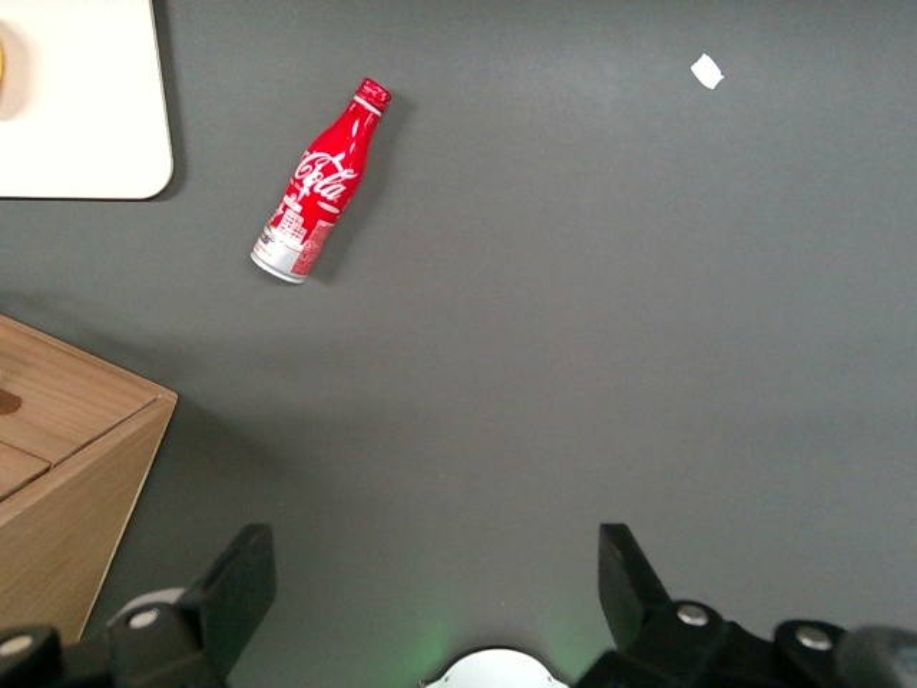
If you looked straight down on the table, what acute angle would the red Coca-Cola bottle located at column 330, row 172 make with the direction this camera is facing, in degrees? 36°
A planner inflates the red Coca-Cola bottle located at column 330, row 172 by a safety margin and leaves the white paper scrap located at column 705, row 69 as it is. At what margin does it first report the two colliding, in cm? 27.2 centimeters
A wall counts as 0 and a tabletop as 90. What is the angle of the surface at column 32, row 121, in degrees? 90°
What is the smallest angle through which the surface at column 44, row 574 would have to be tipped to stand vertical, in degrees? 1°
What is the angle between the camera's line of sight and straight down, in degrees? 16°
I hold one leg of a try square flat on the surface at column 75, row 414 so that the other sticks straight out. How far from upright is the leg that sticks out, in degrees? 90°
